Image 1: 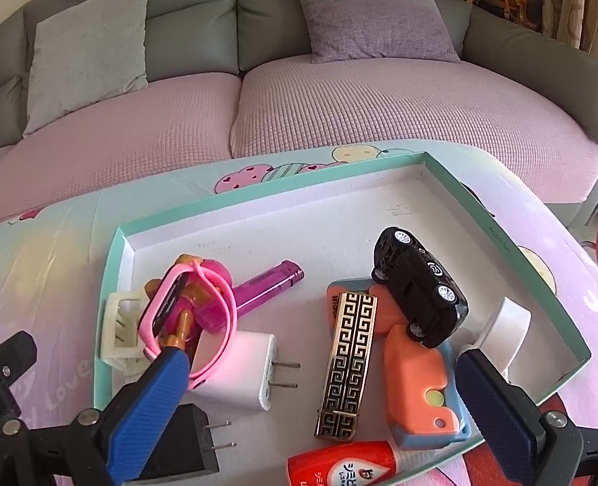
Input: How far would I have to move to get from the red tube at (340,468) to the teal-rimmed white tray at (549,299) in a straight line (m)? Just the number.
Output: 0.169
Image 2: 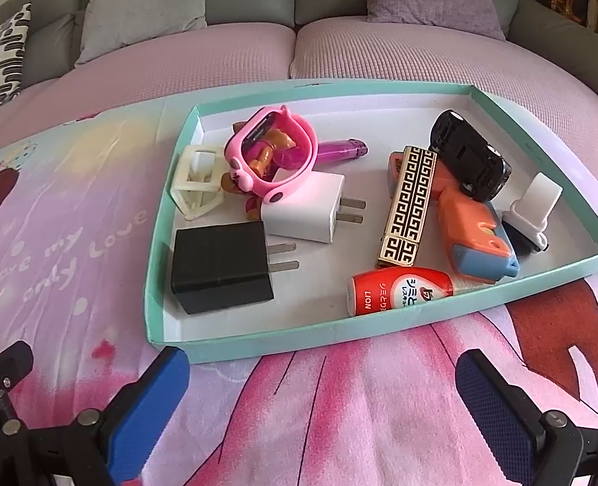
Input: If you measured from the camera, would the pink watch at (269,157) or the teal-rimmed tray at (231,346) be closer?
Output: teal-rimmed tray
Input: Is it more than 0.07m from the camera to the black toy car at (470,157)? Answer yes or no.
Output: Yes.
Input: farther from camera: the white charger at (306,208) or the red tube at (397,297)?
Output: white charger
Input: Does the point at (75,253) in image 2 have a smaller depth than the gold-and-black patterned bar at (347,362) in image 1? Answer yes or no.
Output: No.
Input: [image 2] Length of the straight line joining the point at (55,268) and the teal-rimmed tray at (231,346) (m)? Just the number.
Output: 0.177
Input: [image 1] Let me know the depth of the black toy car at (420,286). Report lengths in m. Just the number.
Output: 0.159
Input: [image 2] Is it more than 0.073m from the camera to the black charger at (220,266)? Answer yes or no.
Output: Yes.
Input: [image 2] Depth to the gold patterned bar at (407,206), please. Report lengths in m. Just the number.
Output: 0.174
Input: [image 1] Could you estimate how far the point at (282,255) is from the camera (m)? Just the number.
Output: 0.244
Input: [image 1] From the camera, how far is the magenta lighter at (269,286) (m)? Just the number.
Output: 0.203
